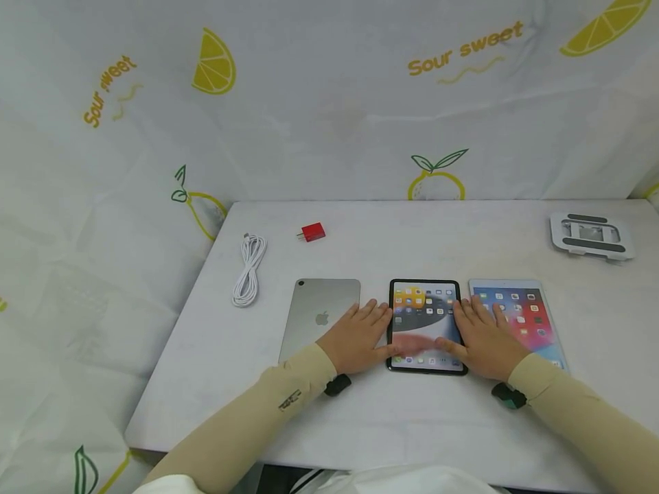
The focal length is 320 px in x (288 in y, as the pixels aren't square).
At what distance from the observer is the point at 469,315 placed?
52.9 centimetres

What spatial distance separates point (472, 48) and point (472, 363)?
20.76 inches

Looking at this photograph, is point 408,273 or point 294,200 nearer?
point 408,273

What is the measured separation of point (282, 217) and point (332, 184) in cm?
15.0

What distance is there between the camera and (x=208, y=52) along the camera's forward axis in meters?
0.520

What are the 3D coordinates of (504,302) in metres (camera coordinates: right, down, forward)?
(0.322, 0.113, 0.564)

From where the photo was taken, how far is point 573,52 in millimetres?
475

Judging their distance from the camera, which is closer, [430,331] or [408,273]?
[430,331]

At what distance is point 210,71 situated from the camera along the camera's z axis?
0.543m

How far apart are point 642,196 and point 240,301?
90.5 centimetres

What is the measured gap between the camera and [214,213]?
0.843 m

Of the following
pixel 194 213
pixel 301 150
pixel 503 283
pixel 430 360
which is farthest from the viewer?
pixel 194 213

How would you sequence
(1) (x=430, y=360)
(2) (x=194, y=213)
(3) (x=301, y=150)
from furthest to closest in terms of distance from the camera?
(2) (x=194, y=213), (3) (x=301, y=150), (1) (x=430, y=360)

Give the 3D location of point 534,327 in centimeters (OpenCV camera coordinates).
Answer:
(35.5, 15.6, 52.8)

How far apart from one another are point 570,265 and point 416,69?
0.488 metres

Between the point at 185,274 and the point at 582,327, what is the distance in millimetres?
771

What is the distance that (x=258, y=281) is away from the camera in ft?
2.250

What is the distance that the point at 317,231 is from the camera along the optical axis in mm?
737

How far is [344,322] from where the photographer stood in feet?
1.763

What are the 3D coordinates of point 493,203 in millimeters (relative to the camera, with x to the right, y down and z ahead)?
(384, -112, 719)

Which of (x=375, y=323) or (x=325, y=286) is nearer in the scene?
(x=375, y=323)

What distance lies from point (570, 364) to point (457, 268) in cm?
25.1

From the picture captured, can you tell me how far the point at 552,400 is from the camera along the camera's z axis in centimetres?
37.5
